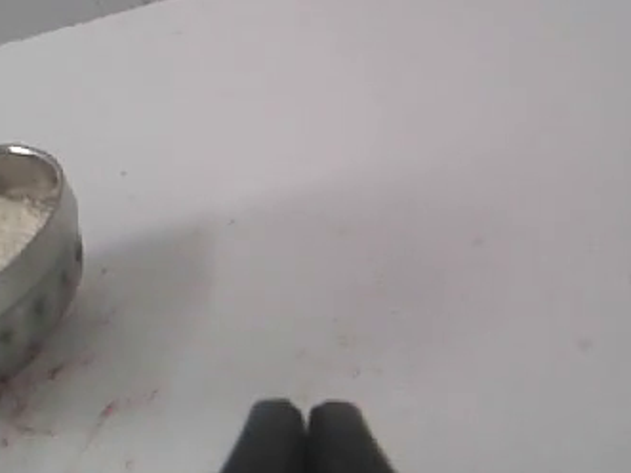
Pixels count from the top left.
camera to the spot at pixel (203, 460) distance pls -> 34.4 cm
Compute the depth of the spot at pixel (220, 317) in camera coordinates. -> 40.9 cm
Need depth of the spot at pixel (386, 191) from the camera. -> 46.1 cm
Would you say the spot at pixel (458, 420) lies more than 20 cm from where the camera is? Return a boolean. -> true
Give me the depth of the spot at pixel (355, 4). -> 65.0 cm
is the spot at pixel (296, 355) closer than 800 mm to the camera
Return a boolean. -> true
